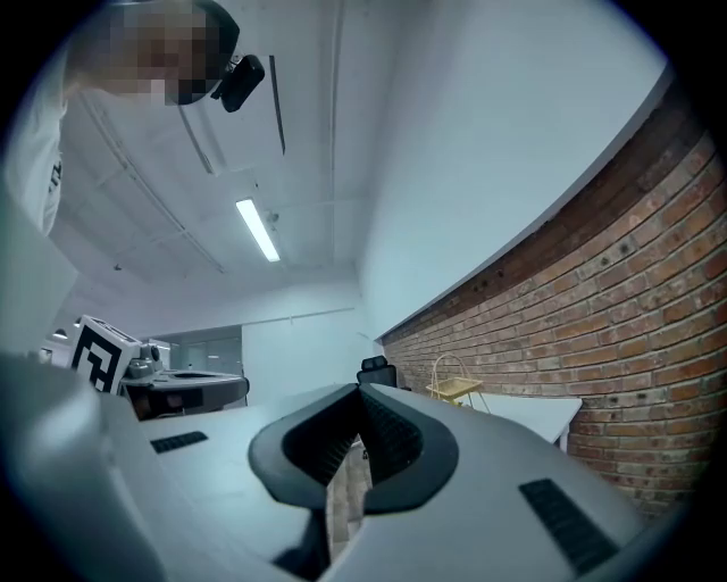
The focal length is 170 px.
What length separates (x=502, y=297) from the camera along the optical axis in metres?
0.72

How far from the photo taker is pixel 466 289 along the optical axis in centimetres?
97.7

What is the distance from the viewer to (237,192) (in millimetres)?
1789

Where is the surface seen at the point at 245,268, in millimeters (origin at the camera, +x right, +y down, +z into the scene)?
(-2490, -628, 3282)

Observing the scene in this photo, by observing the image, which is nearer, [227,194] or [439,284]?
[439,284]

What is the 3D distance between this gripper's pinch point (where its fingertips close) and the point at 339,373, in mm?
3043

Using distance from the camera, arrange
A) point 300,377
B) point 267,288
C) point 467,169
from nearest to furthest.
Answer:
point 467,169 → point 300,377 → point 267,288

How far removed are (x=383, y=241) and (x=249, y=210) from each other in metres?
1.58

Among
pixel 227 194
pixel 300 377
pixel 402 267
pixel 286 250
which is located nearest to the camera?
pixel 402 267

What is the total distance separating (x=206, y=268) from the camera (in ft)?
10.24

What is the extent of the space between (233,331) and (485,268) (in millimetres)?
4030

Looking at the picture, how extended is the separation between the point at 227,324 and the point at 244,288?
0.82 m

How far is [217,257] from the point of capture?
9.013 feet

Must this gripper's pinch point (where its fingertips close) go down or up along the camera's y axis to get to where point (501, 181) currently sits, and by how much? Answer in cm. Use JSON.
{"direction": "up", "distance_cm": 51.2}

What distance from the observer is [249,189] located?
180.3 cm

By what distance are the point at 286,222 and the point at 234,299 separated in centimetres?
201.6

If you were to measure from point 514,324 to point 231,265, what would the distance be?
167.80 inches

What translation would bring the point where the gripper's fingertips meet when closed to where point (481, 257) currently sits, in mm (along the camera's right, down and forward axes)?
(554, -239, 582)

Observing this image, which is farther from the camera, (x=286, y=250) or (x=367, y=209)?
(x=286, y=250)

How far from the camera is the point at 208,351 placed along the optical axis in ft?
9.36

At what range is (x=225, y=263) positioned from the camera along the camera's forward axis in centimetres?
295.2

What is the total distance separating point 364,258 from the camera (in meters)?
2.83

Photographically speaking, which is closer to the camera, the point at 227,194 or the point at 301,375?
the point at 227,194

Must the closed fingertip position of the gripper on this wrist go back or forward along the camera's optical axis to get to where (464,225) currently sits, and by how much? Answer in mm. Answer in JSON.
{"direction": "forward", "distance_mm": 644}

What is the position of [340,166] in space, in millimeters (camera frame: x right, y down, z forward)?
(-255, -1560, 1749)

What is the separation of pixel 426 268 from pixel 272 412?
1.22 meters

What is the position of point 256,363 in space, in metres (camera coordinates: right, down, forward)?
(-1.906, 1.178, 2.728)
